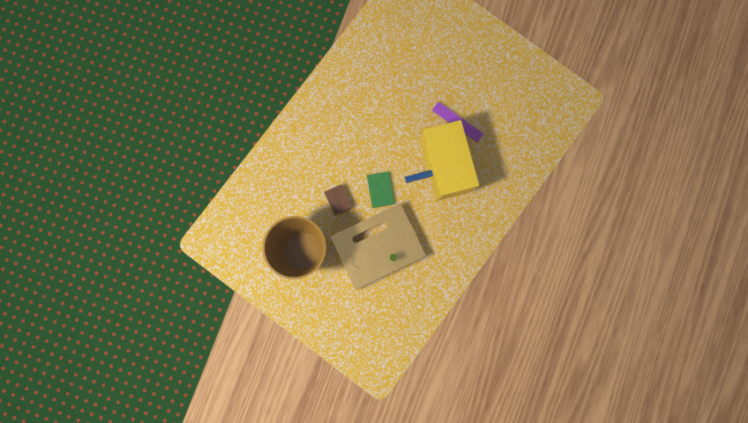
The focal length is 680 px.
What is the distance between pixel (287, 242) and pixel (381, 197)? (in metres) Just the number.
0.156
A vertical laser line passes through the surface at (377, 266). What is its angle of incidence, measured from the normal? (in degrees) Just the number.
0
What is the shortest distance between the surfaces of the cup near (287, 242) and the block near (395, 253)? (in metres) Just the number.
0.014
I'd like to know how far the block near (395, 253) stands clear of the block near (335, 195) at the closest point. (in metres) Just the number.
0.026
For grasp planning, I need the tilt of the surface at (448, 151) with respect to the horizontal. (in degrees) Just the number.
0
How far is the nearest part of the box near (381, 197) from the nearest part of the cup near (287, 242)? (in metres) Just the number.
0.092
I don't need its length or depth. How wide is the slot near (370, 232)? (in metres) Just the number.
0.011
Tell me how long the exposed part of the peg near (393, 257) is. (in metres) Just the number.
0.024
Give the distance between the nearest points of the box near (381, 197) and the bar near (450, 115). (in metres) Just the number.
0.116
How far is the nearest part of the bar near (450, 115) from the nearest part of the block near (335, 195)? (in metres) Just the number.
0.181
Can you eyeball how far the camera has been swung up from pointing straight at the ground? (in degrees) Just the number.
6
